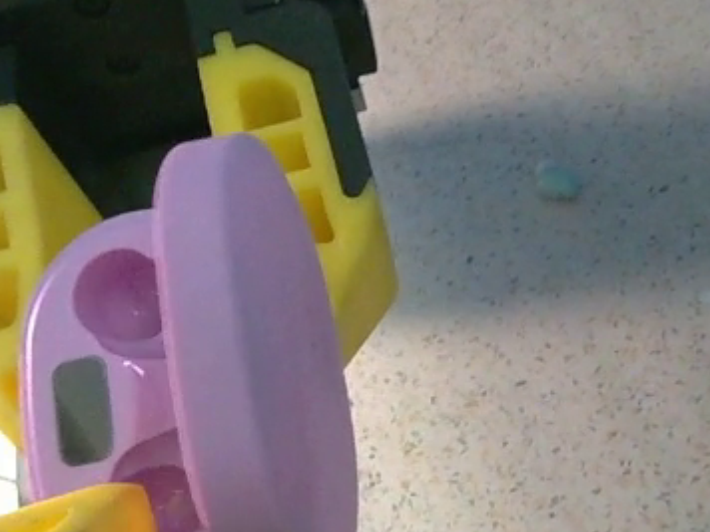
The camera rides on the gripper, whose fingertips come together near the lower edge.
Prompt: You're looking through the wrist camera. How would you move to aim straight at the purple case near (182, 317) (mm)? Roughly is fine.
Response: 31 mm left and 27 mm up

